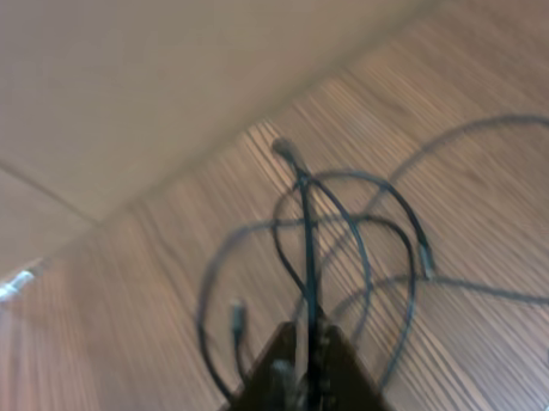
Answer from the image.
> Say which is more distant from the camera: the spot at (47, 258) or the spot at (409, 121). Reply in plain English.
The spot at (47, 258), by depth.
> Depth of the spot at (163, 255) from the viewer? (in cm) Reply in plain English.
42.3 centimeters, roughly.
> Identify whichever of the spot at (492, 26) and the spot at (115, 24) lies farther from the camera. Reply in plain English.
I think the spot at (492, 26).
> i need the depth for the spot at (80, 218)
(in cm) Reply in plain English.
The depth is 45.4 centimeters.
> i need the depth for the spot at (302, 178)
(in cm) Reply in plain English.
41.4 centimeters, roughly.
